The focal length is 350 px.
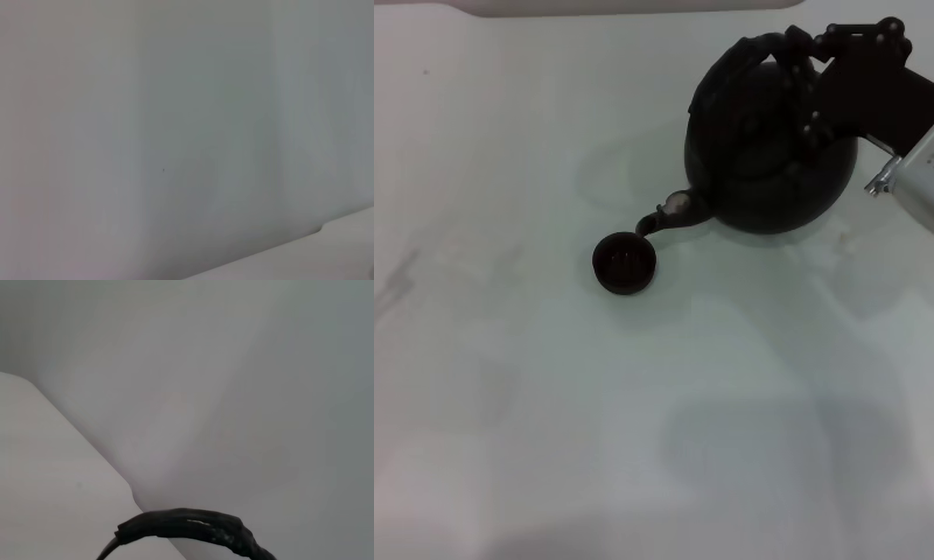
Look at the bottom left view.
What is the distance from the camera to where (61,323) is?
74.8 cm

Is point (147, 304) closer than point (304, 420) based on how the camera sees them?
No

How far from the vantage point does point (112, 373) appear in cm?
64.2

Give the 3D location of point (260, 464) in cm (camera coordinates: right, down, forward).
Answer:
(9.0, 5.8, 46.0)

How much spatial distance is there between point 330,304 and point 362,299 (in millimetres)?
34

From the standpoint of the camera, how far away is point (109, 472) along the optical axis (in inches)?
22.37

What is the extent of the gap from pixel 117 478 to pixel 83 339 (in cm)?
30.3

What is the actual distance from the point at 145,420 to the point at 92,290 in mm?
307

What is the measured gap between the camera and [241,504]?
46.9 centimetres

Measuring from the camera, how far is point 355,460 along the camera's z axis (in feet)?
1.304

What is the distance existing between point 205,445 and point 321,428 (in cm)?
16.2

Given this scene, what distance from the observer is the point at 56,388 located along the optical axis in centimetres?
73.4

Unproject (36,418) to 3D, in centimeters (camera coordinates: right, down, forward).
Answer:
(-26.6, -0.4, 61.5)

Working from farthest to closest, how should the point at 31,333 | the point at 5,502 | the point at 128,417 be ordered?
the point at 31,333
the point at 128,417
the point at 5,502

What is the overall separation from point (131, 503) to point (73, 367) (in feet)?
1.090

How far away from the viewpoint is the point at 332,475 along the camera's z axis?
1.344ft

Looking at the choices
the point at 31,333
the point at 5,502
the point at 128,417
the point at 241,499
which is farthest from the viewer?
the point at 31,333

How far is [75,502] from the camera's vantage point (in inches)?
17.58

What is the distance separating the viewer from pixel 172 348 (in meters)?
0.568

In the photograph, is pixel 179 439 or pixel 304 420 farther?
pixel 179 439

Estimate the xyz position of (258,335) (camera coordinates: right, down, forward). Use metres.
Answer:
(0.091, -0.116, 0.482)

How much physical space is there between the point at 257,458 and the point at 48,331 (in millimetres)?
557

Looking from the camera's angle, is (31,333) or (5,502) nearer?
(5,502)
